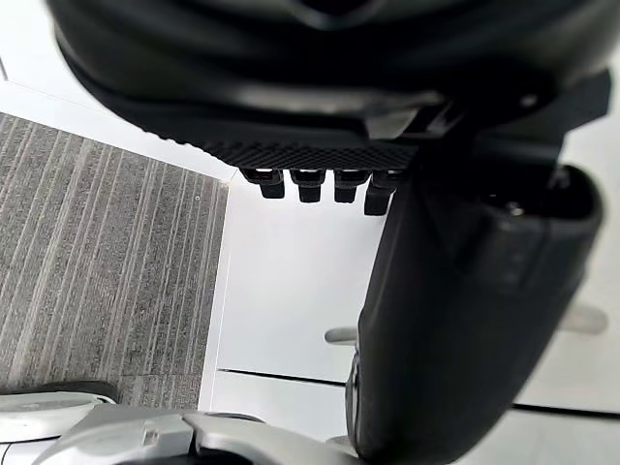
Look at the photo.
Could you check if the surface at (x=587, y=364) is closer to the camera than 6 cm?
no

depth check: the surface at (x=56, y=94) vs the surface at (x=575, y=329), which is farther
the surface at (x=56, y=94)

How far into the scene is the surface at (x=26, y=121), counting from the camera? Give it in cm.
~53.6 cm

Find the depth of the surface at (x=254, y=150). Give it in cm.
~6.6 cm

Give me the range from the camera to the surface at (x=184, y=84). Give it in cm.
~4.7 cm

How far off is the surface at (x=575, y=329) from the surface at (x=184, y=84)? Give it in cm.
~15.3 cm

